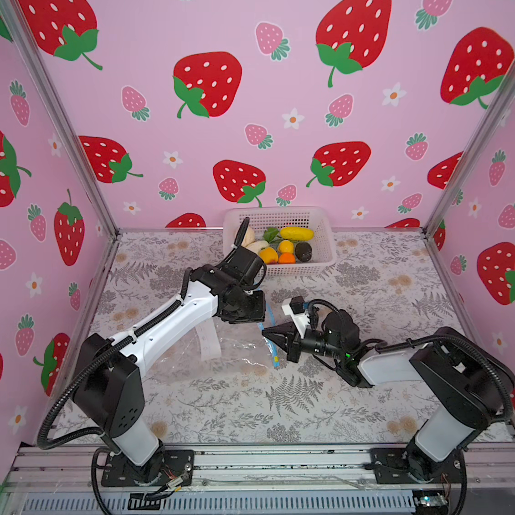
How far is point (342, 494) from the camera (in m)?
0.73
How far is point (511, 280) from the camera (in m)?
0.88
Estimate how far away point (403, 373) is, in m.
0.58
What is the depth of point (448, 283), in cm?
114.6
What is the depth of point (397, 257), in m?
1.16
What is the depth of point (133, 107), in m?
0.92
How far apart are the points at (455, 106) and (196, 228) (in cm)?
90.9
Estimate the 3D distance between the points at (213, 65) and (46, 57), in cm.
41.0
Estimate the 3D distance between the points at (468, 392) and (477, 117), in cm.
83.6
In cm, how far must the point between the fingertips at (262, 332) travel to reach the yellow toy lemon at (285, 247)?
39.1
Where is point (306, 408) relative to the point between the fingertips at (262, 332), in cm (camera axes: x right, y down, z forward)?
11.4, 19.7, 1.7
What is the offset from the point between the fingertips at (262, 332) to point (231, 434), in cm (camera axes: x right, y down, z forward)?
-7.5, 24.4, -2.1
